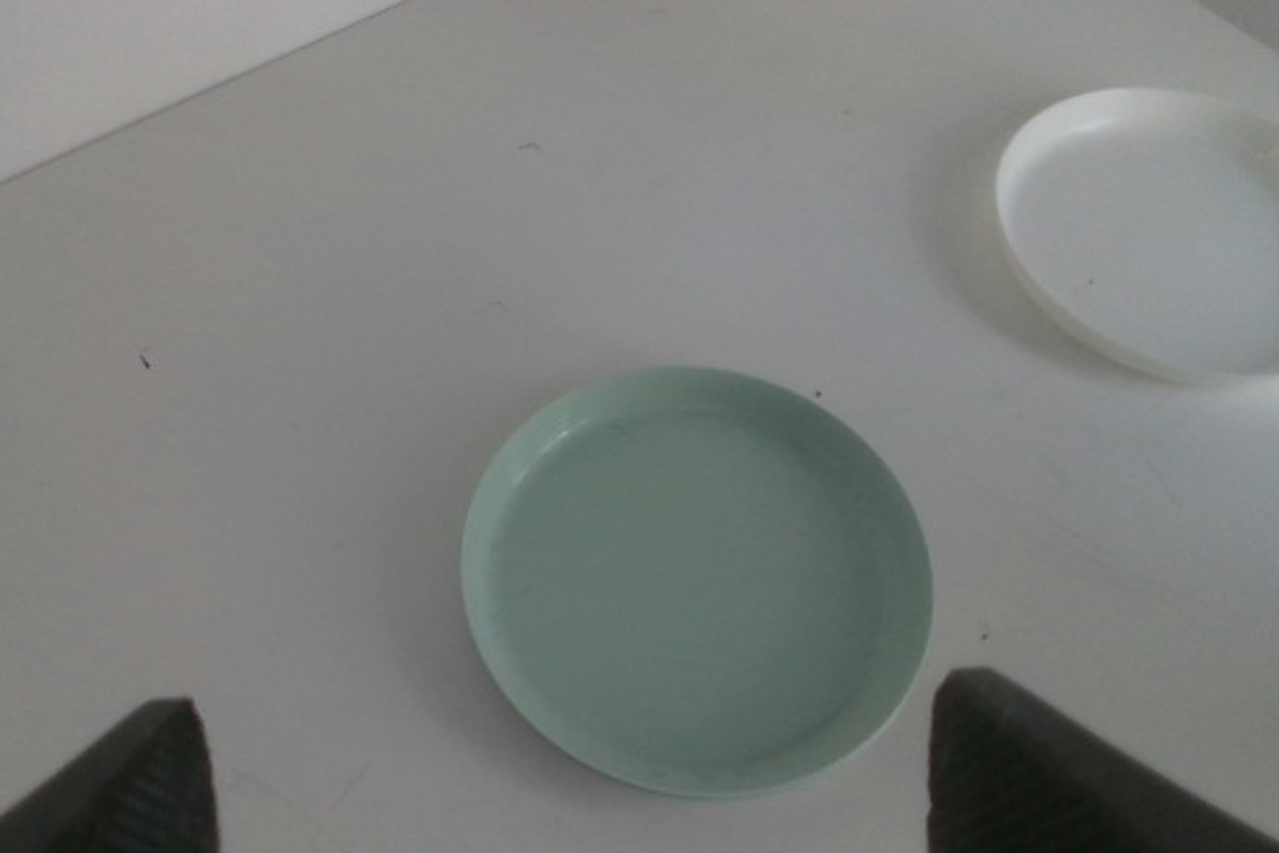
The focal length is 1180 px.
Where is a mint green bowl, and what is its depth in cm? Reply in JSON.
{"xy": [697, 573], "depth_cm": 50.8}
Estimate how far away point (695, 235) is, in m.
0.636
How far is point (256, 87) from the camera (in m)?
0.678
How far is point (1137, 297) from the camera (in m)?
0.592
